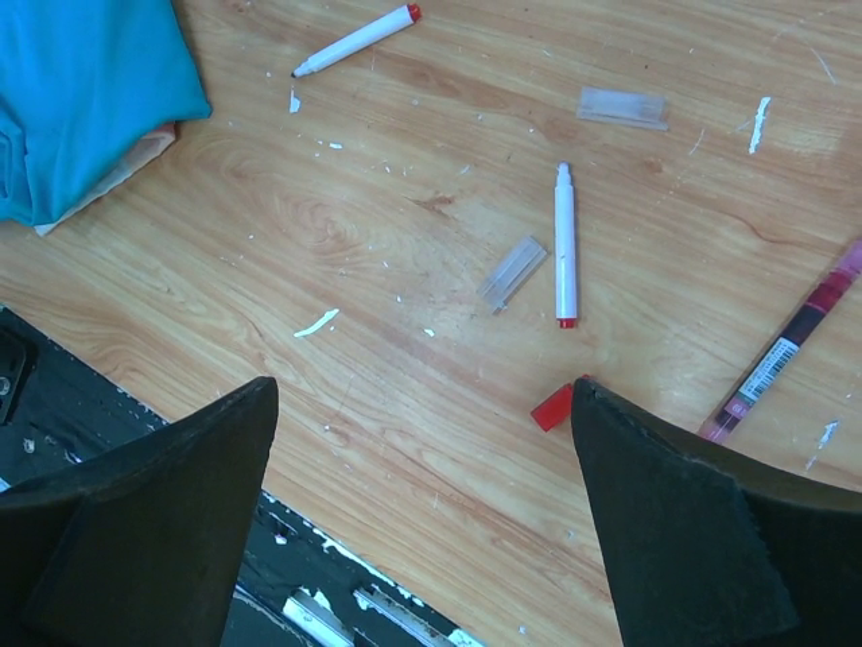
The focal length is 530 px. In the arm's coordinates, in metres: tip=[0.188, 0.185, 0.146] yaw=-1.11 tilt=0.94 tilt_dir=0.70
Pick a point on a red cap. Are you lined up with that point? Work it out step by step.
Red cap: at (555, 410)
Going straight down, the gripper lands at: (496, 365)
Gap right in the image ≈ 0.032 m
Gap up in the image ≈ -0.020 m
Image right, in the arm's axes = (cos(yaw), sin(yaw)) = (cos(-1.11), sin(-1.11)) = (0.445, -0.896)
Image up, in the arm's axes = (-sin(yaw), cos(yaw)) = (0.896, 0.445)
Move = gap right × image right + gap up × image up = 0.032 × (0.445, -0.896) + (-0.020) × (0.896, 0.445) = (-0.004, -0.038) m
Goal = tip + move = (0.188, 0.185) + (-0.004, -0.038) = (0.184, 0.147) m
Distance to move = √((-0.004)² + (-0.038)²) = 0.038 m
Lined up (within 0.02 m)? 0.038 ≥ 0.02, so no
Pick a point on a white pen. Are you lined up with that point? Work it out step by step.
White pen: at (563, 194)
Going straight down, the gripper lands at: (496, 365)
Gap right in the image ≈ 0.036 m
Gap up in the image ≈ 0.086 m
Image right, in the arm's axes = (cos(yaw), sin(yaw)) = (cos(-1.11), sin(-1.11)) = (0.445, -0.896)
Image up, in the arm's axes = (-sin(yaw), cos(yaw)) = (0.896, 0.445)
Move = gap right × image right + gap up × image up = 0.036 × (0.445, -0.896) + 0.086 × (0.896, 0.445) = (0.093, 0.006) m
Goal = tip + move = (0.188, 0.185) + (0.093, 0.006) = (0.281, 0.191) m
Distance to move = √(0.093² + 0.006²) = 0.093 m
Lined up (within 0.02 m)? 0.093 ≥ 0.02, so no
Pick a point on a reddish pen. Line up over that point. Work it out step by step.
Reddish pen: at (837, 283)
Going straight down, the gripper lands at: (496, 365)
Gap right in the image ≈ 0.151 m
Gap up in the image ≈ 0.038 m
Image right, in the arm's axes = (cos(yaw), sin(yaw)) = (cos(-1.11), sin(-1.11)) = (0.445, -0.896)
Image up, in the arm's axes = (-sin(yaw), cos(yaw)) = (0.896, 0.445)
Move = gap right × image right + gap up × image up = 0.151 × (0.445, -0.896) + 0.038 × (0.896, 0.445) = (0.101, -0.118) m
Goal = tip + move = (0.188, 0.185) + (0.101, -0.118) = (0.289, 0.067) m
Distance to move = √(0.101² + (-0.118)²) = 0.155 m
Lined up already (within 0.02 m)? 0.155 ≥ 0.02, so no
